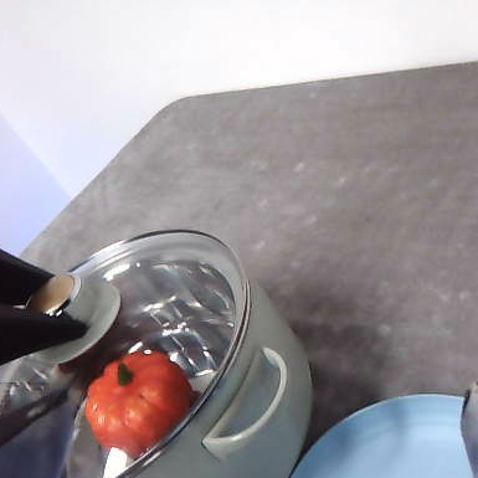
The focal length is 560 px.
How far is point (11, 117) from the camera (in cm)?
146.1
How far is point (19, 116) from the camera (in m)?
1.441
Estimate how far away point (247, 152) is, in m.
0.807
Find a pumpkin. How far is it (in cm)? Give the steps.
Location: (137, 399)
Edges: (97, 439), (173, 363)
Size in the image = sqrt((173 - 97)^2 + (439 - 363)^2) = 107 px
Real size ≈ 7.7 cm
Distance = focal length * real size / size in the image = 560 * 7.7 / 107 = 40.3 cm
